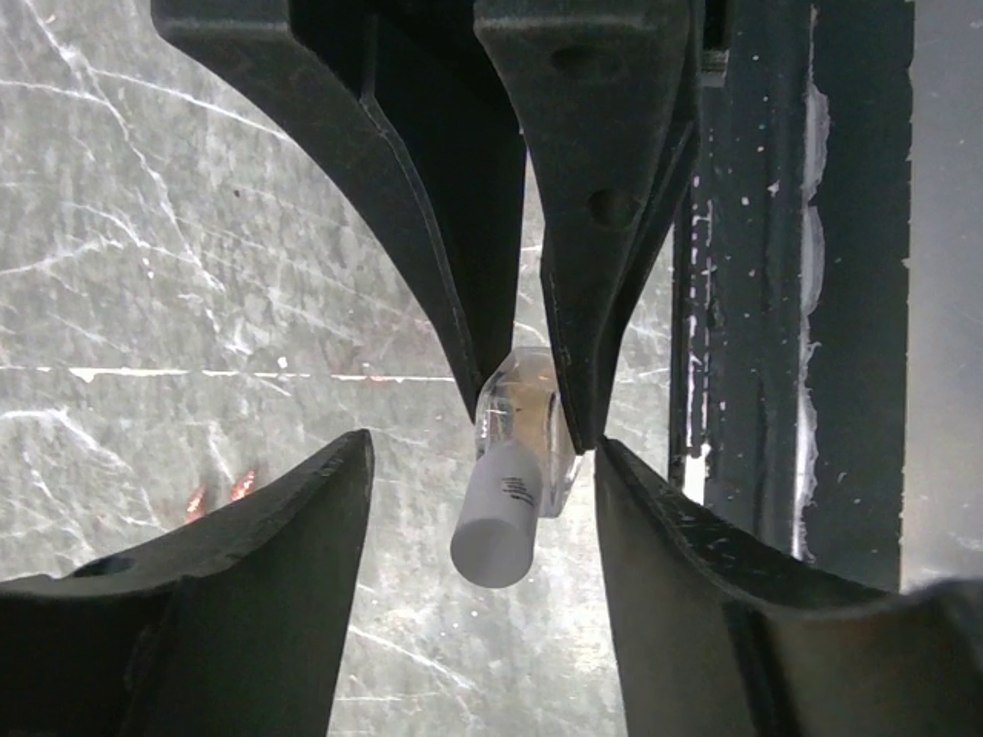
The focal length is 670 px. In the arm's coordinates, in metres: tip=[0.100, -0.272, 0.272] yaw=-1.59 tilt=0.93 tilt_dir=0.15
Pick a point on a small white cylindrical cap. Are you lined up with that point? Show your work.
Small white cylindrical cap: pixel (492, 544)
Spot straight below the gripper: (592, 413)
Offset right in the image ≈ 0.008 m (measured parallel to the ground, though from here the point appears left of the landing spot)
Offset up in the image ≈ -0.016 m
Image right, in the arm's axes = (cos(yaw), sin(yaw)) = (cos(-1.59), sin(-1.59)) = (-0.019, -1.000)
Image up, in the arm's axes = (-sin(yaw), cos(yaw)) = (1.000, -0.019)
Move = offset right * image right + offset up * image up = 0.008 * (-0.019, -1.000) + (-0.016) * (1.000, -0.019) = (-0.016, -0.008) m
Target = tip + move = (0.100, -0.272) + (-0.016, -0.008) = (0.084, -0.280) m
Distance to move = sqrt((-0.016)^2 + (-0.008)^2) = 0.018 m
Lined up (within 0.02 m)? 0.018 < 0.02, so yes
